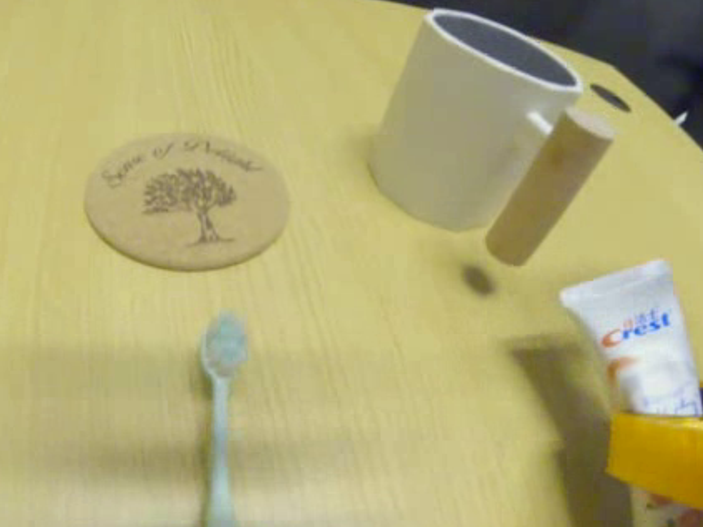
Q1. how far away is the cup at column 462, row 122 from the camera in this shot
A1. Roughly 9.6 in from the viewpoint.

Q2. Seen from the camera, which is farther off, the round cork coaster at column 186, row 201 or the tube at column 635, row 356?
A2. I'd go with the round cork coaster.

Q3. Point column 47, row 426 and point column 401, row 152: which is further from the camera?
A3. Probably point column 401, row 152.

Q4. What's the range from the camera to point column 301, row 280?
A4. It's about 8.7 in away.

